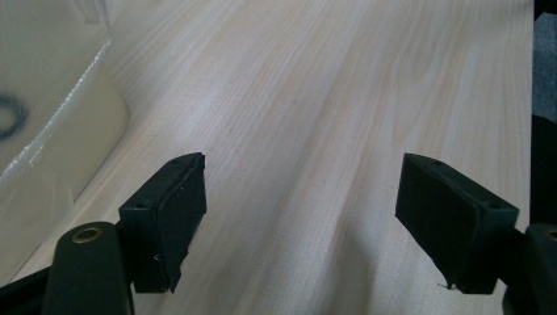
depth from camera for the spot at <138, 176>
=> 5.3 inches
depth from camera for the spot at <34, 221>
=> 3.8 inches
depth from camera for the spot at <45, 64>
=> 3.1 inches
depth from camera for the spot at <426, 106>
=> 6.2 inches
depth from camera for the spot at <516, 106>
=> 6.3 inches
